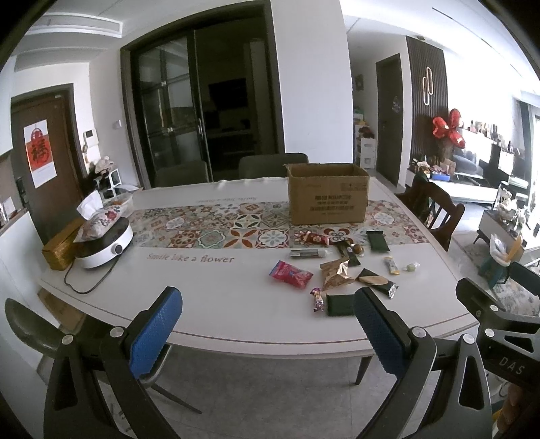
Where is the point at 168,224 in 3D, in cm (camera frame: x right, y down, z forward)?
(-36.2, -2.1, 70.0)

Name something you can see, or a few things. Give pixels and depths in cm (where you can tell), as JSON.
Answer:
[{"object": "gold box", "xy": [60, 248]}, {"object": "white round appliance", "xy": [104, 244], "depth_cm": 49.9}, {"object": "pink bag", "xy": [290, 274], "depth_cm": 41.5}]

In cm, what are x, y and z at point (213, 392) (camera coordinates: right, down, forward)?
(-26.0, 79.0, 75.2)

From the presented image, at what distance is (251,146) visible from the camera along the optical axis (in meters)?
1.860

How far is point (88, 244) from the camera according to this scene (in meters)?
0.500

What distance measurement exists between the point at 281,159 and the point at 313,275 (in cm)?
75.3

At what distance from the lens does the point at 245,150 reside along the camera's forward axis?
6.195ft

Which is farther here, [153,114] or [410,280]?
[153,114]

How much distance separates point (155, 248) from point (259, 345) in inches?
17.52

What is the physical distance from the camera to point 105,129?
1573 millimetres

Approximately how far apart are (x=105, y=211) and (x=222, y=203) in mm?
460

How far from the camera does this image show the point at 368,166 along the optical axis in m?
3.507

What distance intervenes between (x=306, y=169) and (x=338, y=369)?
3.032 feet

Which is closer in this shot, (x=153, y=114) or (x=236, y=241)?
(x=236, y=241)

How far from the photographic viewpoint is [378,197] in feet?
2.459

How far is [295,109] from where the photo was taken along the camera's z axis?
146.0cm

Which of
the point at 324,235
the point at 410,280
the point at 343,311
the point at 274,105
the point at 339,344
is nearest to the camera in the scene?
the point at 339,344

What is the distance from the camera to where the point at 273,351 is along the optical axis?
0.293 meters
